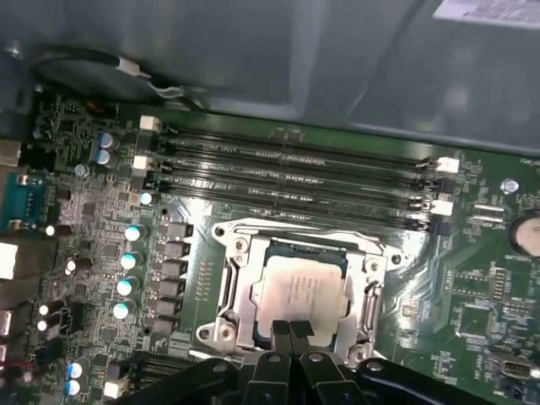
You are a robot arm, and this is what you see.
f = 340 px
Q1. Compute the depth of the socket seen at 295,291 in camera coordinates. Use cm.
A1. 17.3 centimeters.

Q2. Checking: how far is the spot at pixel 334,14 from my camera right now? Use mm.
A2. 83 millimeters.

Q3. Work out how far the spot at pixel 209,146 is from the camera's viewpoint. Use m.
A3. 0.182 meters.

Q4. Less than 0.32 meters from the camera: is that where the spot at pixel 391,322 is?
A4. Yes.

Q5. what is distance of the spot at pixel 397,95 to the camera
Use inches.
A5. 5.1 inches.

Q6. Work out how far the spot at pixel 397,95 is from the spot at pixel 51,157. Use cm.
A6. 18.3 centimeters.

